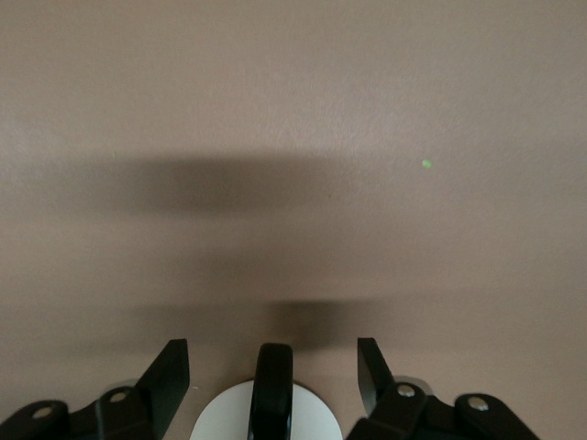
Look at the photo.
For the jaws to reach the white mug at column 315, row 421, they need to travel 2 centimetres right, 6 centimetres down and 3 centimetres forward.
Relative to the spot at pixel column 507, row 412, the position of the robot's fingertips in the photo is higher.
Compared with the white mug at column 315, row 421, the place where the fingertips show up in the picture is higher.
